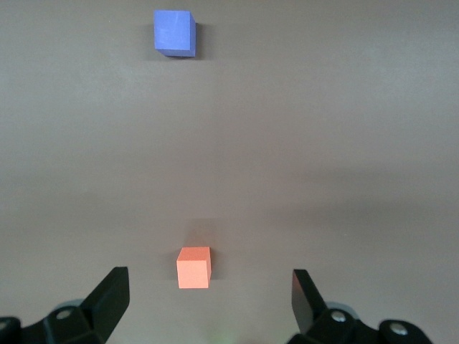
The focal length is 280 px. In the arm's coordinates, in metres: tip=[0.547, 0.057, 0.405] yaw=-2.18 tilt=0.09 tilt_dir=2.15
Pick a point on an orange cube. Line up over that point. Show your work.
Orange cube: pixel (194, 267)
Spot straight below the gripper: (230, 163)
Gap right in the picture ≈ -0.072 m
Gap up in the picture ≈ -0.200 m
Picture right, in the arm's axes = (cos(yaw), sin(yaw)) = (cos(-2.18), sin(-2.18)) = (-0.572, -0.820)
Picture up, in the arm's axes = (-sin(yaw), cos(yaw)) = (0.820, -0.572)
Move = gap right × picture right + gap up × picture up = -0.072 × (-0.572, -0.820) + (-0.200) × (0.820, -0.572) = (-0.123, 0.173) m
Goal = tip + move = (0.547, 0.057) + (-0.123, 0.173) = (0.424, 0.230) m
Distance to move = √((-0.123)² + 0.173²) = 0.212 m
Lined up already (within 0.02 m)? 0.212 ≥ 0.02, so no
